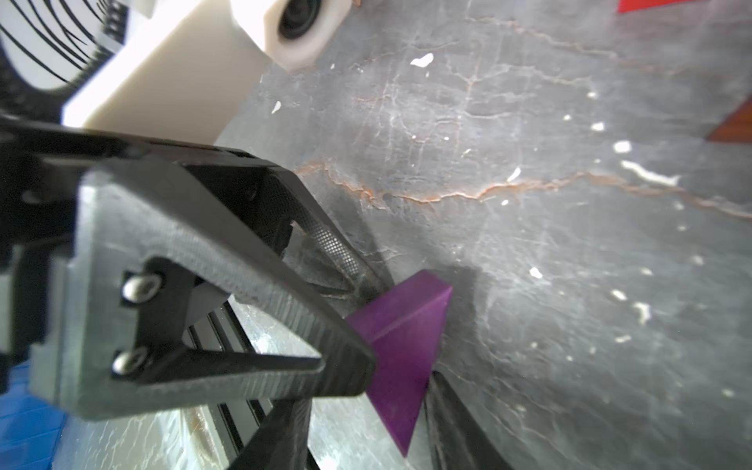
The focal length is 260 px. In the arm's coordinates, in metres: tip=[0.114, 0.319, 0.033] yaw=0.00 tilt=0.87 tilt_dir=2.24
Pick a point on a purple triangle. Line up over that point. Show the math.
Purple triangle: pixel (404, 358)
Spot straight below the gripper: (369, 384)
Error right in the image ≈ 0.014 m
Error up in the image ≈ 0.010 m
Image right, in the arm's axes = (cos(yaw), sin(yaw)) = (cos(0.00), sin(0.00)) = (1.000, 0.000)
Image up, in the arm's axes = (-sin(yaw), cos(yaw)) = (0.000, 1.000)
Move = error right × image right + error up × image up = 0.014 × (1.000, 0.000) + 0.010 × (0.000, 1.000) = (0.014, 0.010) m
New position = tip + move = (0.114, 0.319) + (0.014, 0.010) = (0.128, 0.329) m
Distance to move = √(0.014² + 0.010²) = 0.017 m
Already lined up (within 0.02 m)? 0.017 < 0.02, so yes
